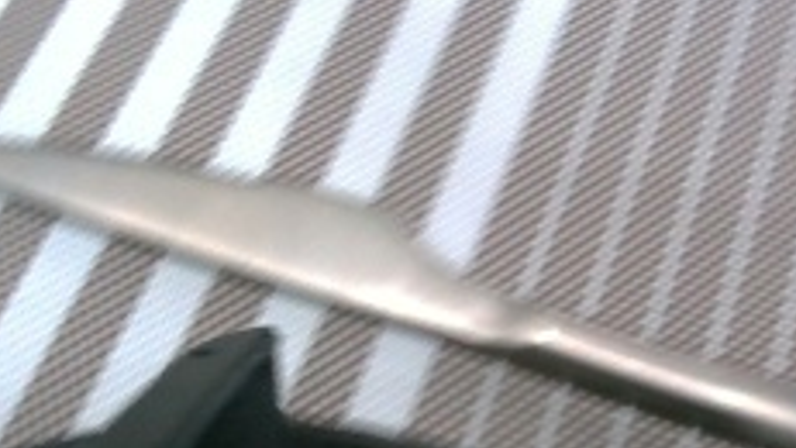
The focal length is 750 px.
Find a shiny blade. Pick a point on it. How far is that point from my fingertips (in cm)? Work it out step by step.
Where the fingertips would meet: pixel (547, 370), depth ≈ 11.2 cm
Shiny blade: pixel (298, 239), depth ≈ 14.4 cm
Ahead = object depth − fingertip depth = 14.4 − 11.2 = 3.2 cm
Right of the fingertips ≈ -4.5 cm
Down from the fingertips ≈ -2.3 cm
Distance = √(ahead² + right² + down²) = √(3.2² + (-4.5)² + (-2.3)²) = 6.0 cm
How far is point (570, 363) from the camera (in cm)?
14.1
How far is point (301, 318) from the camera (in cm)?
14.2
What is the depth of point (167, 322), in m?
0.140
